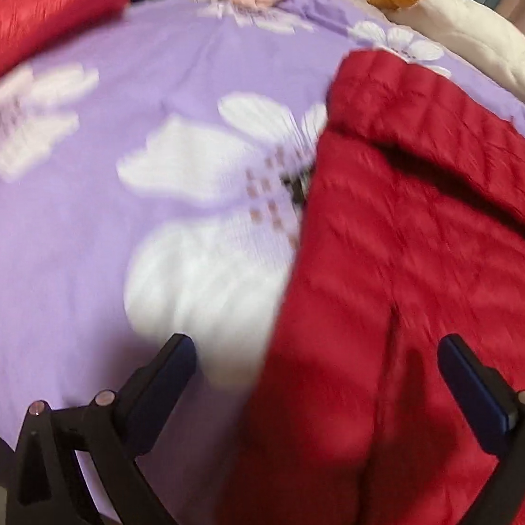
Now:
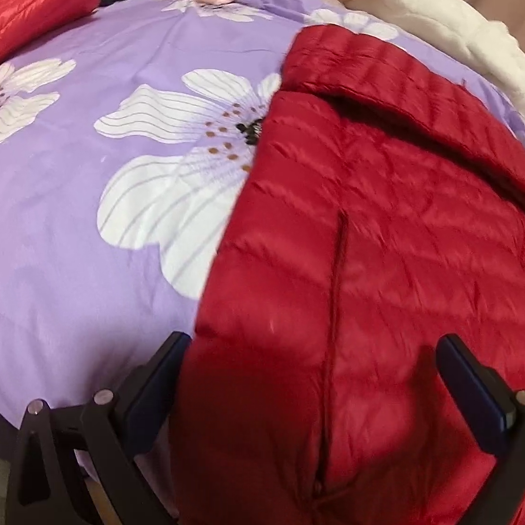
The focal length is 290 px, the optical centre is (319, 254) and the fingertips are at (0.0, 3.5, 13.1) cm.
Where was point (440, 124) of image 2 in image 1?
[495, 183]
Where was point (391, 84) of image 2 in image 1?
[447, 133]
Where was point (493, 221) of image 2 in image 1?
out of view
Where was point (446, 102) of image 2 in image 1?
[499, 152]
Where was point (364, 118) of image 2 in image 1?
[418, 172]
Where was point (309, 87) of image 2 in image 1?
[361, 134]
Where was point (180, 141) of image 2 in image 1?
[216, 196]
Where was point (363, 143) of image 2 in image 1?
[416, 206]
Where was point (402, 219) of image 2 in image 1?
[450, 303]
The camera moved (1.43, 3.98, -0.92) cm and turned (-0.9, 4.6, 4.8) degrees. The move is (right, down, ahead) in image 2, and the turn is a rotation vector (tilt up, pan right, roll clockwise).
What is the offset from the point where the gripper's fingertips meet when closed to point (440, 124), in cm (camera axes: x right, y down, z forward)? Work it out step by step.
In image 1: (495, 183)
Lens distortion: too large to triangulate
Depth by eye ≈ 21.5 cm
Right of the camera ≈ 10.4 cm
Down from the camera ≈ -11.1 cm
Offset = (right, down, depth) - fingertips = (10.4, -11.1, 21.5) - (0.0, 3.5, 13.1) = (10.4, -14.6, 8.4) cm
Between the fingers? no
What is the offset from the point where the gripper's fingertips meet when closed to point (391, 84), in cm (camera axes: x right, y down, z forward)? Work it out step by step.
In image 1: (447, 133)
Lens distortion: too large to triangulate
Depth by eye ≈ 21.4 cm
Right of the camera ≈ 6.2 cm
Down from the camera ≈ -14.7 cm
Offset = (right, down, depth) - fingertips = (6.2, -14.7, 21.4) - (0.0, 3.5, 13.1) = (6.2, -18.2, 8.3) cm
Between the fingers? no
